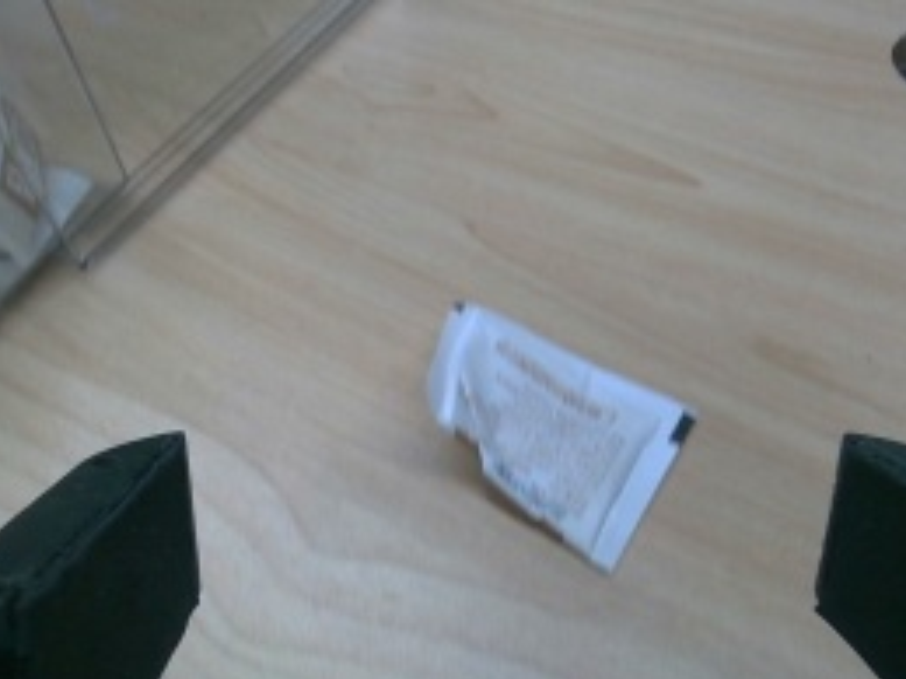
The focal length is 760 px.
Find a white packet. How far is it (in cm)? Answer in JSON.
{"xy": [575, 432], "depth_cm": 18.7}
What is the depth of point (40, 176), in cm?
21.3
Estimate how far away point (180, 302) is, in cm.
21.8
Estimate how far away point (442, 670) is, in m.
0.163
